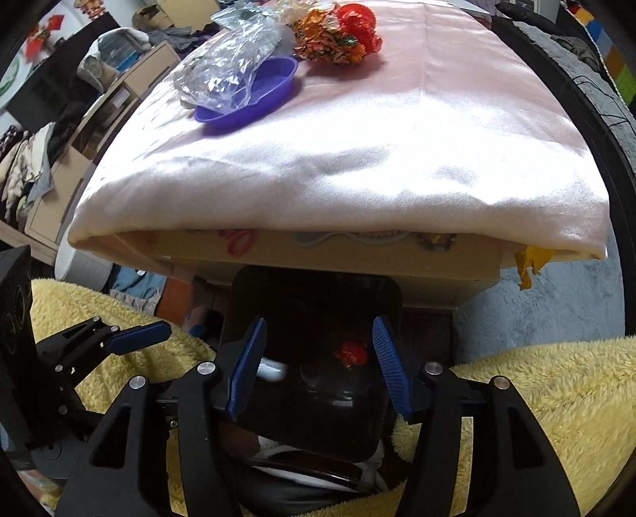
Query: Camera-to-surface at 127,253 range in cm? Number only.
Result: 32.3
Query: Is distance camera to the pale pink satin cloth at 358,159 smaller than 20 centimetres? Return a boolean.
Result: True
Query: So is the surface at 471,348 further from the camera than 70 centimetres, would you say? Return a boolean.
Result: False
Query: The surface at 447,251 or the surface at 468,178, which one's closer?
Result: surface at 468,178
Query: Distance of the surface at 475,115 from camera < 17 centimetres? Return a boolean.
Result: True
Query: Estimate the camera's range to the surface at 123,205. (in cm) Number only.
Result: 15.4
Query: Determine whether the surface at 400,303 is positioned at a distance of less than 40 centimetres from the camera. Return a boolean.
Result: True
